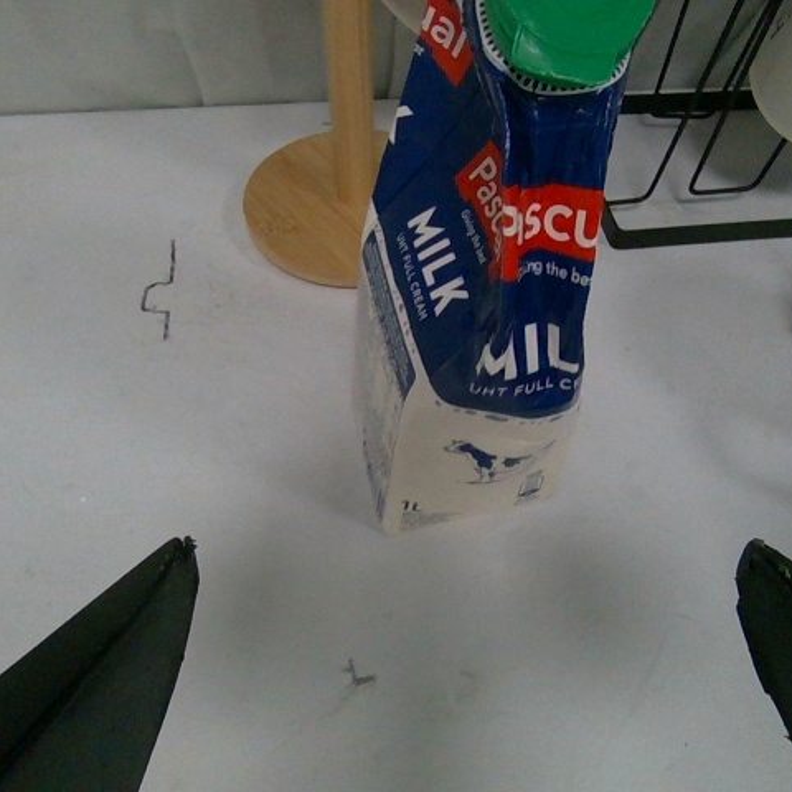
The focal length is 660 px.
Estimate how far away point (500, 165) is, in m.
0.135
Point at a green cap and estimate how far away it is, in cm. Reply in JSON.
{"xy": [565, 42], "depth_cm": 11.2}
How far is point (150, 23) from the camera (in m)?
0.369
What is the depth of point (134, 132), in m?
0.417
